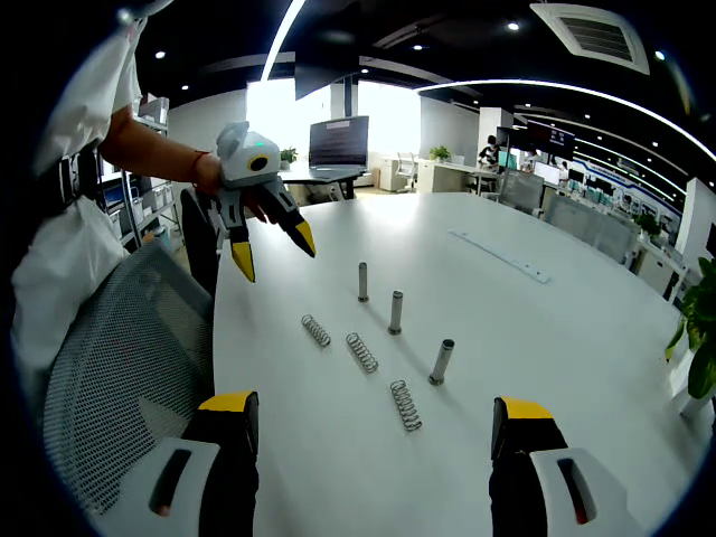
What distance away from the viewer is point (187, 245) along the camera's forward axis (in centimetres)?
85.4

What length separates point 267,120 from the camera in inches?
117.06

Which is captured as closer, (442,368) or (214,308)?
(442,368)

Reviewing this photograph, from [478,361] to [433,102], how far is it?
220.94 inches

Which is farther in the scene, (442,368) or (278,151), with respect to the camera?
(278,151)

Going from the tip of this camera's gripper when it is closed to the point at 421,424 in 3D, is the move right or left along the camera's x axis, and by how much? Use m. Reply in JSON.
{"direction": "right", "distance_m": 0.041}

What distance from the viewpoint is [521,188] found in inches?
76.38

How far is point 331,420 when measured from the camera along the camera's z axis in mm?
189

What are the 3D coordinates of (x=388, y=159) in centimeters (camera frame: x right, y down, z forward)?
(36.3, -242.2, 410.7)

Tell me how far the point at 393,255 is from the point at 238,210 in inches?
11.97

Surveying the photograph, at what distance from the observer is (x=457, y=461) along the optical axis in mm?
150

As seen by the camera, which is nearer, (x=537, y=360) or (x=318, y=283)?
(x=537, y=360)

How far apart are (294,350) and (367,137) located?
0.865 meters

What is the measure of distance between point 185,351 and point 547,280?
64.2 centimetres

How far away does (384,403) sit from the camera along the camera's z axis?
206 millimetres

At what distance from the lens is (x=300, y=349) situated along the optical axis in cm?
26.1

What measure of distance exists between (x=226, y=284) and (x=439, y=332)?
1.196 ft

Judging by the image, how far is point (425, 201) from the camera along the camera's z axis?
87.4cm

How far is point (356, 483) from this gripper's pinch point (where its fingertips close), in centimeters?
9.8

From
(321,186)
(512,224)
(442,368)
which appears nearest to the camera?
(442,368)

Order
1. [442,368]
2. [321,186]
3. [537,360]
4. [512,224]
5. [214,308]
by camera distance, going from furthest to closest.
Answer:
[321,186], [512,224], [214,308], [537,360], [442,368]

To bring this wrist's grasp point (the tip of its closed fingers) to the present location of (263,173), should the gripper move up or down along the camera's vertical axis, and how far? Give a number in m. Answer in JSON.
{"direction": "up", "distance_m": 0.202}

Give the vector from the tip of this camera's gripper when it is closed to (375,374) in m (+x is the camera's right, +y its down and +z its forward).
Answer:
(0.002, 0.032, 0.110)

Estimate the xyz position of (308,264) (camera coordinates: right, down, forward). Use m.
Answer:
(-0.116, -0.038, 0.433)

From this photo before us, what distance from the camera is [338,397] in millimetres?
210

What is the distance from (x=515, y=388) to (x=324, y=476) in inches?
8.26

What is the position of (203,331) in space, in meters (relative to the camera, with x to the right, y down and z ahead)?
(-0.251, 0.071, 0.286)
